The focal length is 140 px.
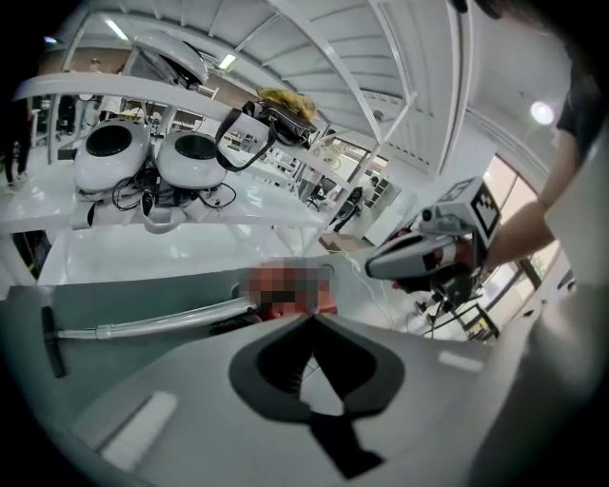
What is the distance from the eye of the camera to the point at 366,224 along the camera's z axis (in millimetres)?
3445

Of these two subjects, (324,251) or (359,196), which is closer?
(324,251)

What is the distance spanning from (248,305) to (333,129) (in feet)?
5.169

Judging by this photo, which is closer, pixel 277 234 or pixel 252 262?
pixel 252 262

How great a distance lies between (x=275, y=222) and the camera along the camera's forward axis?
78.4 centimetres

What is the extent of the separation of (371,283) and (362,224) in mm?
2282

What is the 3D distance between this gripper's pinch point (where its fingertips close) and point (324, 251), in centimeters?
216.2

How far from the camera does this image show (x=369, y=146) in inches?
146.29

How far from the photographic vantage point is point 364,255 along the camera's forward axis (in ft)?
7.489

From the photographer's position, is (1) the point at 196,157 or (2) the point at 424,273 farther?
(1) the point at 196,157

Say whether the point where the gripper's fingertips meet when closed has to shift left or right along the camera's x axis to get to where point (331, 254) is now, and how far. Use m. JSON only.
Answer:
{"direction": "right", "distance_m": 0.278}

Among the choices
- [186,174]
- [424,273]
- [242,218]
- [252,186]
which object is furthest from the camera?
[252,186]

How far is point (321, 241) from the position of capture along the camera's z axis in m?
2.408

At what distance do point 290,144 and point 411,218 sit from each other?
11.345ft

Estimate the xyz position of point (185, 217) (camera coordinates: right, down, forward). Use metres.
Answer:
(-0.443, -0.095, 0.423)

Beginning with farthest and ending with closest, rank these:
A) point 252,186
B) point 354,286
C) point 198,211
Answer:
point 354,286, point 252,186, point 198,211

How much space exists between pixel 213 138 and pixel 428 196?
391.9 cm

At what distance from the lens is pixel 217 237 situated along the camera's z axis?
102.5 cm

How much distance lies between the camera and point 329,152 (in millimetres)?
948

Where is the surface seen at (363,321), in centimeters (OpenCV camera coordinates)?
(43.9, 60.4, 99.1)

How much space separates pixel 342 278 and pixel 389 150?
13.088 ft

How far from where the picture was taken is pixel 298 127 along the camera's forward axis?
17.36 inches

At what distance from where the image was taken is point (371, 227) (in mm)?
3360

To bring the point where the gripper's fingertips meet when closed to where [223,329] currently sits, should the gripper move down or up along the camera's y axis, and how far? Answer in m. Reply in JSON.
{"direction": "down", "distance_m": 0.104}

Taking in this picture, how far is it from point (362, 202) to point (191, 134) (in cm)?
375.0

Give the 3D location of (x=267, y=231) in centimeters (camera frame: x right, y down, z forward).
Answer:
(-42.3, -12.7, 150.0)

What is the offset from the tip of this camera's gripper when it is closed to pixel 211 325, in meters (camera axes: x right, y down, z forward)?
(-0.181, 0.096, 0.100)
